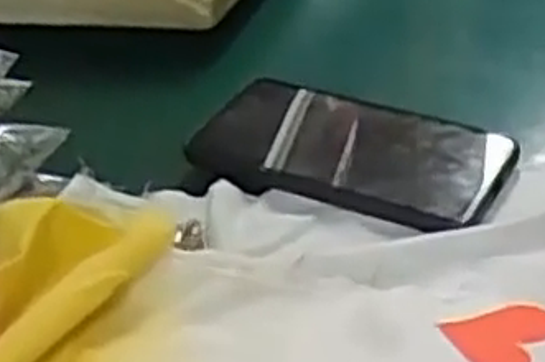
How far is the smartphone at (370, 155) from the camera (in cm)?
54.2
